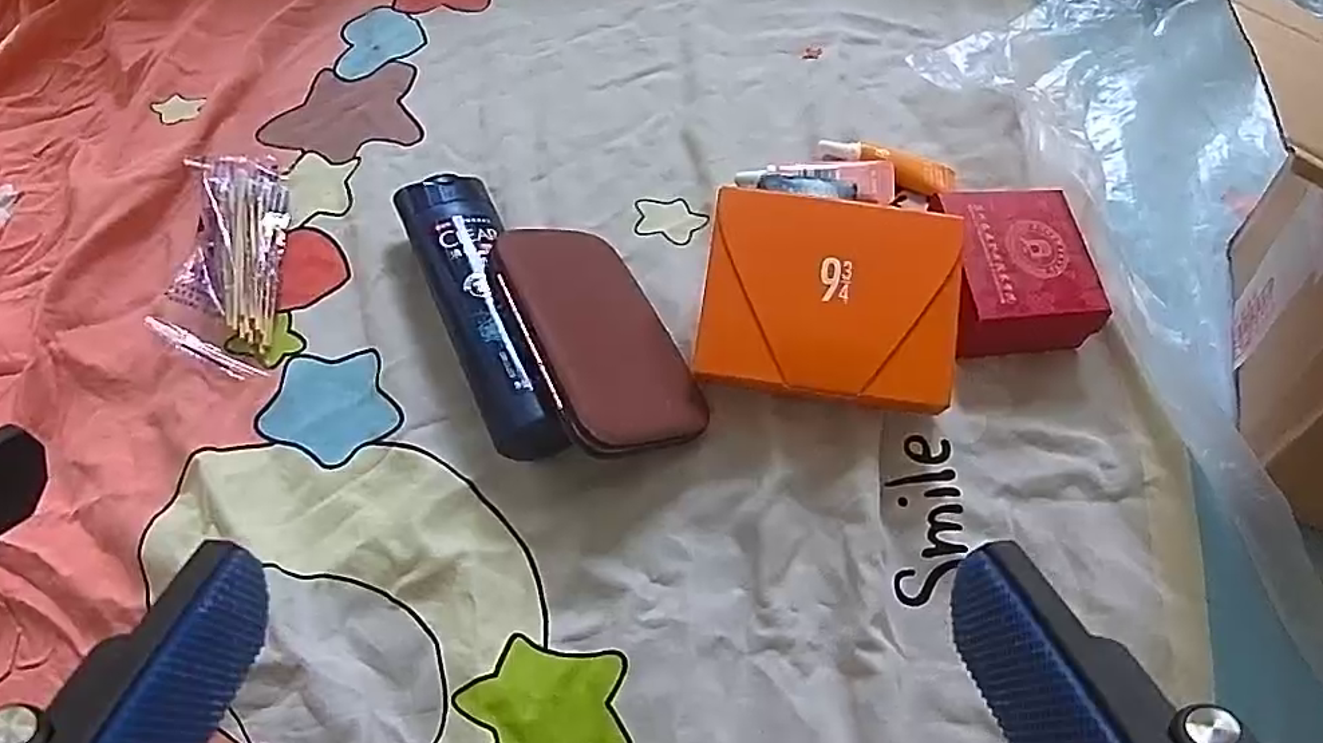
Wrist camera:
is the orange box near column 829, row 299 thinner than 24 centimeters across

yes

Camera-to-orange box near column 829, row 299 range?

about 30.3 centimeters

What distance is the cardboard box near column 1030, row 287 from the camera at?

about 31.3 centimeters

Find the depth of the dark blue shampoo bottle.

about 34.5 centimeters

